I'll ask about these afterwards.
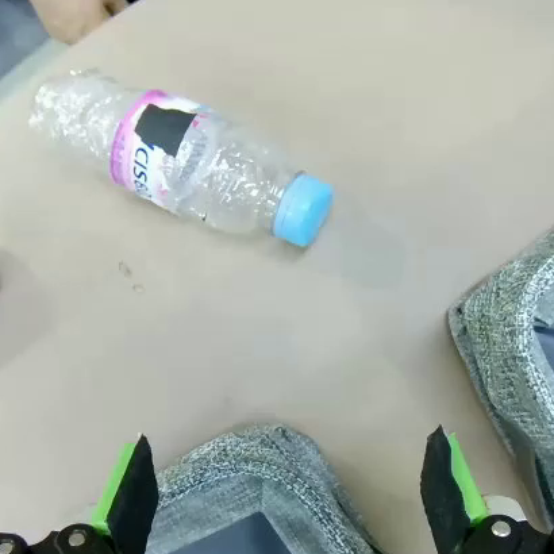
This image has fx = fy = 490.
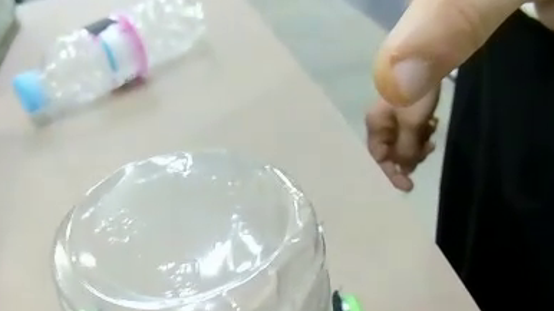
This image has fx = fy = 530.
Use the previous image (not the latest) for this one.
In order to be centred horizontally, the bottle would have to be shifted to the right.
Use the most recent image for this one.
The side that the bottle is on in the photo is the left.
